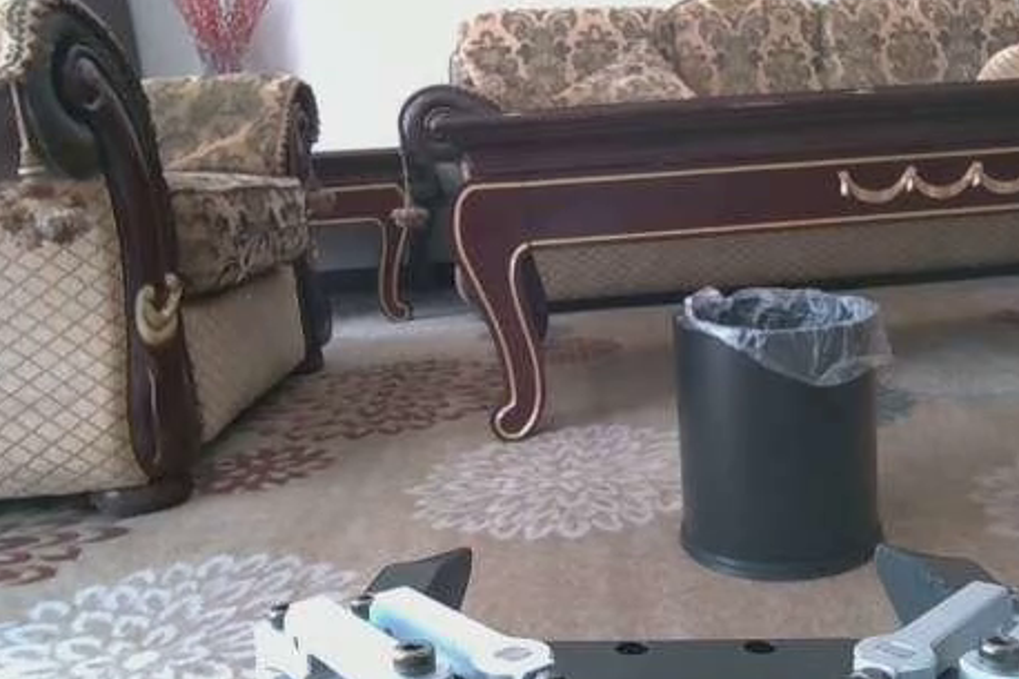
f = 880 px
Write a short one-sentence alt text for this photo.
A robot gripper faces a lined black bin on a floral carpet in a room with ornate furniture.
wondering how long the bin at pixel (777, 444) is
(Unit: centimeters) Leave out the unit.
31.8
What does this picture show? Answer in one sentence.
It shows a living room with patterned upholstered seats, a dark wooden table with gold trim, and a black bin with a clear plastic liner on a flowered carpet, with a gripper at the bottom edge.
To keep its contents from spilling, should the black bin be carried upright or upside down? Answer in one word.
Upright
